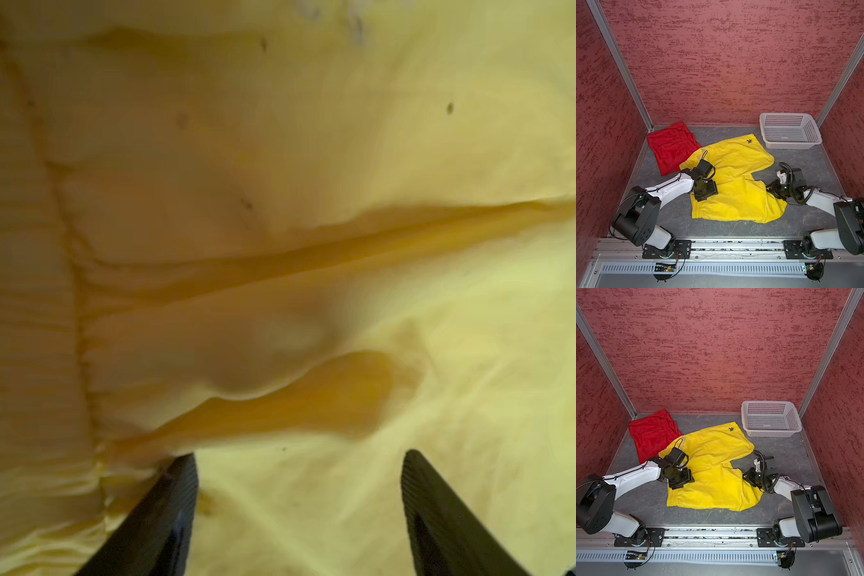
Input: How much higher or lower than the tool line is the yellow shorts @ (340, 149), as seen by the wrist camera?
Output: up: 8.0 cm
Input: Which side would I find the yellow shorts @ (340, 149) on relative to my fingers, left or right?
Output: right
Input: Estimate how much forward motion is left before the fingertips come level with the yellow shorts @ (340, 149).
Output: 2.9 cm
